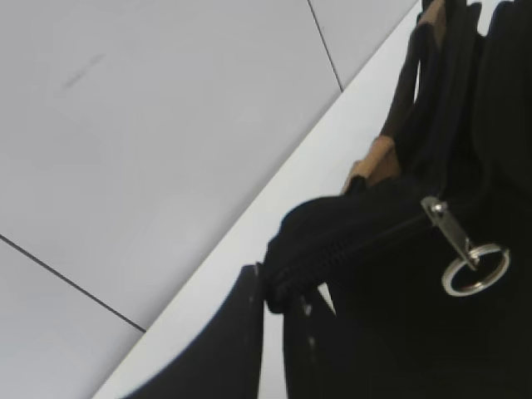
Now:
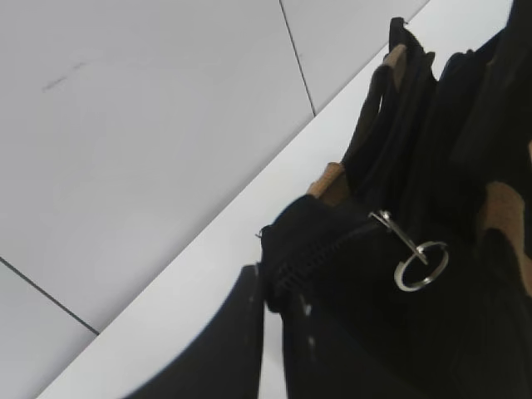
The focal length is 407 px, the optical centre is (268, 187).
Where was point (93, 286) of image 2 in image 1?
[134, 284]
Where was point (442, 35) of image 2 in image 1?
out of view
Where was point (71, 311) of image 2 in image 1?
[115, 310]
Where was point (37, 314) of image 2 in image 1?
[83, 316]
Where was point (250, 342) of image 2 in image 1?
on the gripper
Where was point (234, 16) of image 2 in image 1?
out of view
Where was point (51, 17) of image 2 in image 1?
out of view
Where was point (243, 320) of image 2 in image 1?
on the gripper
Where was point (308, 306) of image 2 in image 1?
on the gripper
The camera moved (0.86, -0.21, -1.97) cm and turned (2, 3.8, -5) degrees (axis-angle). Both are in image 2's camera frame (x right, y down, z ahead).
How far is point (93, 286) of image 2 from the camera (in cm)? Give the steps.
Match in image 1: (134, 284)
Lens distortion: small
Corrected for the turn = (134, 284) rotated by (-2, -3.8, 5) degrees = (93, 288)
Disparity in y = 288 - 286 = 2 px, too small to triangulate
Depth by eye ≈ 42.5 cm
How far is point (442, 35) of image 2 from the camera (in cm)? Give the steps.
Match in image 1: out of view, so can't triangulate
Depth by eye ≈ 59.4 cm
